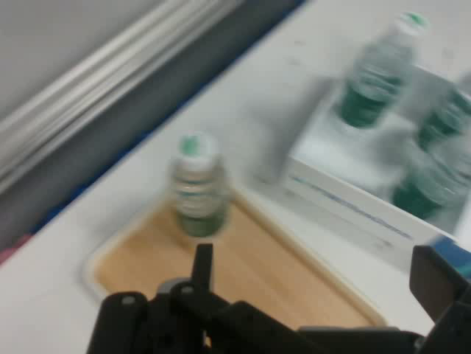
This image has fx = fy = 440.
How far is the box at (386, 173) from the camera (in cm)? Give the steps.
Real size ≈ 21.7 cm
Opposite edges: (357, 225), (441, 78)
Size in the image = √((441 - 357)² + (225 - 78)²) = 169 px
Depth = focal length × real size / size in the image = 440 × 21.7 / 169 = 56.5 cm
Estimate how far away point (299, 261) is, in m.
0.524
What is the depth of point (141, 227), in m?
0.533
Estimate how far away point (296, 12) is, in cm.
70.3
